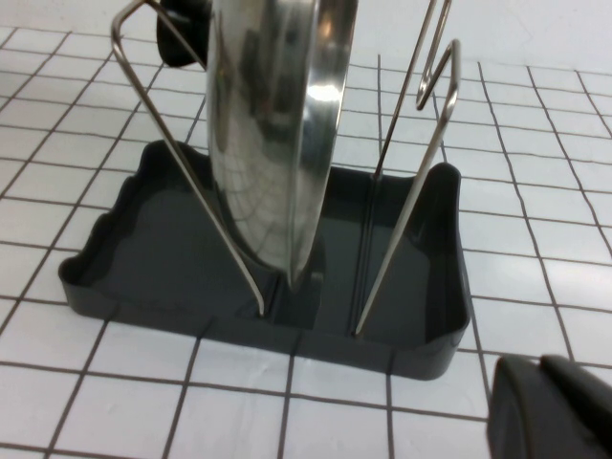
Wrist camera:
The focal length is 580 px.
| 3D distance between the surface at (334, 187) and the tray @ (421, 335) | 4.9 inches |
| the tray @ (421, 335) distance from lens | 12.5 inches |
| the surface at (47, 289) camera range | 12.6 inches |
